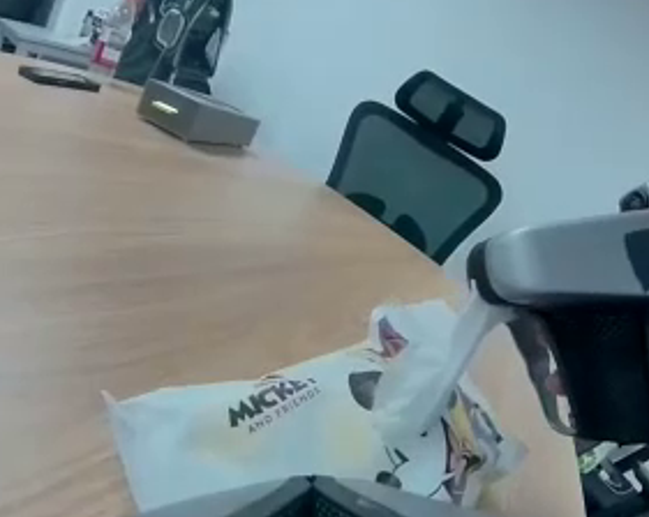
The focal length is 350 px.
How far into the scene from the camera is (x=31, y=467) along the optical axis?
3.00 inches

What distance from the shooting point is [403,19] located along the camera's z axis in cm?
155.3

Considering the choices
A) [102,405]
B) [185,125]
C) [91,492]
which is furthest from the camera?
[185,125]

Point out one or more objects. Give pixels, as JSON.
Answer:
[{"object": "thin white sheet", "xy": [433, 370]}]

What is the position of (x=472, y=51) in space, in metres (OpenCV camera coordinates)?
(0.647, -0.921, 1.408)

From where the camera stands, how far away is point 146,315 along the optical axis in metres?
0.169

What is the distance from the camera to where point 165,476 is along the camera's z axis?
109 mm

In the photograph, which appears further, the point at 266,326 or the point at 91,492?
the point at 266,326

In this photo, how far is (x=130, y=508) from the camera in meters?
0.084

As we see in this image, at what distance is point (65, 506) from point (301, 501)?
0.074m

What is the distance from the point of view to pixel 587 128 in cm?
119.8

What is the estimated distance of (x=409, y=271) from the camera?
54.8 cm

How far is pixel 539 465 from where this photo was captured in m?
0.237

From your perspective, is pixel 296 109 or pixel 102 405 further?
pixel 296 109

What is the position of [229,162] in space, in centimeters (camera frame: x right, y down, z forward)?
(-15.3, -16.0, 56.0)

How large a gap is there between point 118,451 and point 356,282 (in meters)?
0.298

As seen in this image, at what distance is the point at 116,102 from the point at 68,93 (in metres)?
0.095
